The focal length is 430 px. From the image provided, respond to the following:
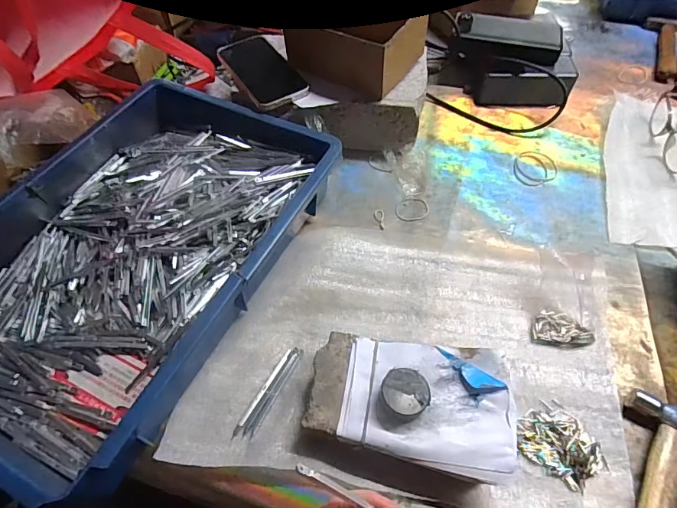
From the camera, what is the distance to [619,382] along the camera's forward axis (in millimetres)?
410

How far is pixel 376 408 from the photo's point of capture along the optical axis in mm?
358

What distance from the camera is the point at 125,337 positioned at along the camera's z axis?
41.9cm

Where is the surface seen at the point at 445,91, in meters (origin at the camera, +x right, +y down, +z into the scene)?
(0.159, -0.242, 0.645)

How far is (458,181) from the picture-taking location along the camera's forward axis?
551 millimetres

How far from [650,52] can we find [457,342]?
0.620 metres

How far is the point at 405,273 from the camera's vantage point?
0.466 m

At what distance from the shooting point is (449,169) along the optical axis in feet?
1.845

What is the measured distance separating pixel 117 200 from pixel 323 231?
23.9 centimetres

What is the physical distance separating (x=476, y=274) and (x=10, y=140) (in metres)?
0.543

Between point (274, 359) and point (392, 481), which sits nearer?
point (274, 359)

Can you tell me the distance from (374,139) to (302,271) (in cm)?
21.2

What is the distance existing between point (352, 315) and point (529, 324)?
0.587ft

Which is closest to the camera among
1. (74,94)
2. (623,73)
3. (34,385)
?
(34,385)

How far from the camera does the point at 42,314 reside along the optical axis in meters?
0.423

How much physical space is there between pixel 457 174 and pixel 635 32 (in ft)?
1.509

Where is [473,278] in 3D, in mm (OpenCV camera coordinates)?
(145, 26, 468)

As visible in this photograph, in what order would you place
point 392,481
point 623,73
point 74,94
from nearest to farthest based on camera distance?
point 392,481
point 74,94
point 623,73

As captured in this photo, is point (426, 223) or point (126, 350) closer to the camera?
point (126, 350)

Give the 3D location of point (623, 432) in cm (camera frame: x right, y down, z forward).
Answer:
(25.0, 15.7, 38.6)

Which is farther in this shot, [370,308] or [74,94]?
[74,94]

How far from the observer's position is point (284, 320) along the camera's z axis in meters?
0.440

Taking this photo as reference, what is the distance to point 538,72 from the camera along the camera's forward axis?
59.3cm
